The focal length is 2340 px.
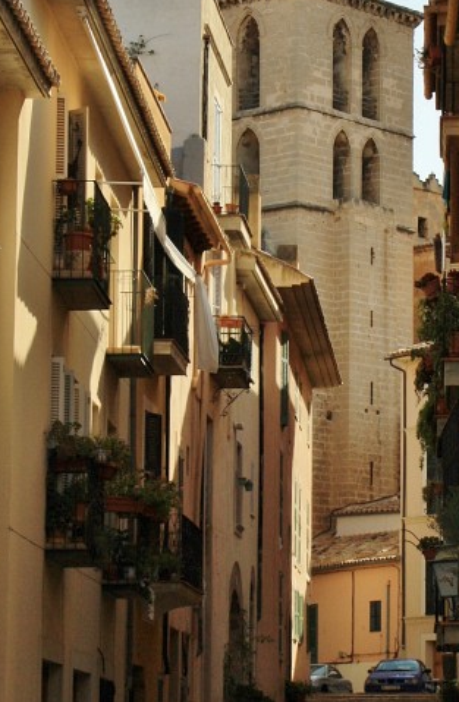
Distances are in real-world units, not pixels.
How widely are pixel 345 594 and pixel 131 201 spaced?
1845 inches

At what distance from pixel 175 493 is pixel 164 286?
478 cm

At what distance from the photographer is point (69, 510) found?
76.7ft

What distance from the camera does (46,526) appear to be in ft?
76.3

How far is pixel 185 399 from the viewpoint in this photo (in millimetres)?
36046

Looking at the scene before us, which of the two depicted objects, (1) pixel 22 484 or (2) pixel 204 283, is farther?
(2) pixel 204 283

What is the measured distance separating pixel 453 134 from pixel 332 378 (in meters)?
35.3

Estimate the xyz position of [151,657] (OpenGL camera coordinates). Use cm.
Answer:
(-108, -427, -3273)

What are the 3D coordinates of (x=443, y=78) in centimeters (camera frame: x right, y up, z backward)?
(269, 343, -2941)

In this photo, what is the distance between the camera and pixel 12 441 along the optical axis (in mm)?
21505

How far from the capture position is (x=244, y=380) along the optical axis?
39.2m

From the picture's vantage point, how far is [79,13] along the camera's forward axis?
76.7ft

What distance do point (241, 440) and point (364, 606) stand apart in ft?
99.8

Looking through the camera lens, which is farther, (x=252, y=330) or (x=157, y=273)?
(x=252, y=330)

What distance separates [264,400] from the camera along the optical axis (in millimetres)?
48783

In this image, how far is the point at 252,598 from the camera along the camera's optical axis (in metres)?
46.4

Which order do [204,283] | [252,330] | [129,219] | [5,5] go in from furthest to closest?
[252,330]
[204,283]
[129,219]
[5,5]

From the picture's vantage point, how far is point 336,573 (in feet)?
249

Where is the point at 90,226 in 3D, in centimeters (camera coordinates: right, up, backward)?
(-142, 127, -2393)

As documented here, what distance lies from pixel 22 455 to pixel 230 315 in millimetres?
19751

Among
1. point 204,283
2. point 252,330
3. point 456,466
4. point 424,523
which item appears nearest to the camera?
point 456,466

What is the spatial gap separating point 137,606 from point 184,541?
1.27 m
